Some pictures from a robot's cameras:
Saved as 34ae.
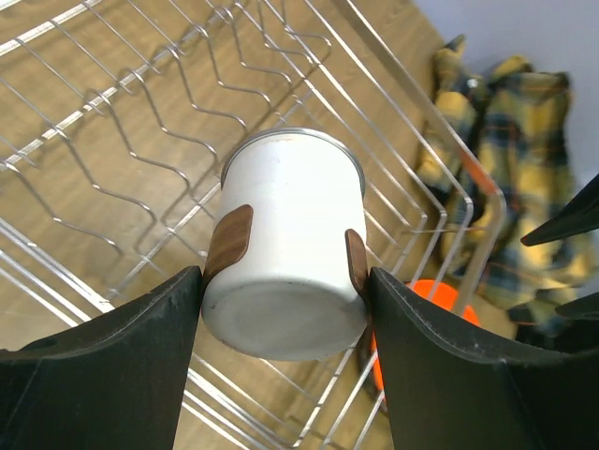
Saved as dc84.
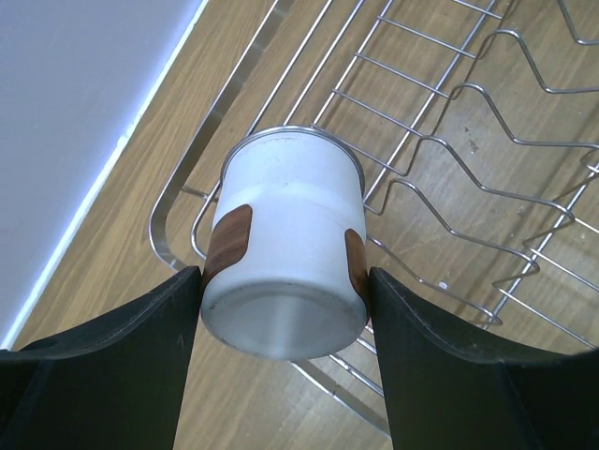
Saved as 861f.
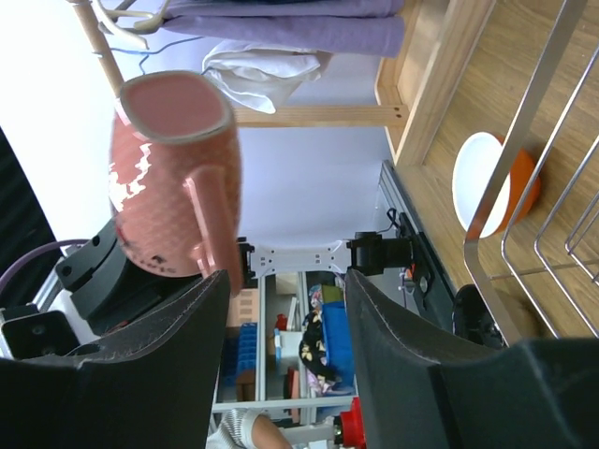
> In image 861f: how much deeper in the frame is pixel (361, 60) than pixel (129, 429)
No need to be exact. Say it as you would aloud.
Seventy-three centimetres.
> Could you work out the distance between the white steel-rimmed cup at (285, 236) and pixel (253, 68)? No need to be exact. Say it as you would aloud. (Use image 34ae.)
Thirty-one centimetres.
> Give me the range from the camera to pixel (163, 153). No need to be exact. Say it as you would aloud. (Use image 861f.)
Fourteen centimetres.
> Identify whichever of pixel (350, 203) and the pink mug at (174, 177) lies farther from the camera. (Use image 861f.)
Pixel (350, 203).
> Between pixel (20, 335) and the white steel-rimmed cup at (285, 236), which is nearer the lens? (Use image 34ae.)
The white steel-rimmed cup at (285, 236).
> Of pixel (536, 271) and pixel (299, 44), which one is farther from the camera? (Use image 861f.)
Pixel (299, 44).
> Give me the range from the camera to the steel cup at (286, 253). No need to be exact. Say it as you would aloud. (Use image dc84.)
Twelve centimetres.
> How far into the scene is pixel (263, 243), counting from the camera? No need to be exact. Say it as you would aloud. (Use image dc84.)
Twelve centimetres.
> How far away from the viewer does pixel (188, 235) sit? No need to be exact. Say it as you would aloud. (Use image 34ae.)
Thirty-two centimetres.
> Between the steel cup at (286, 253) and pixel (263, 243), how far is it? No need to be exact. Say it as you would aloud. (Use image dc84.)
One centimetre.
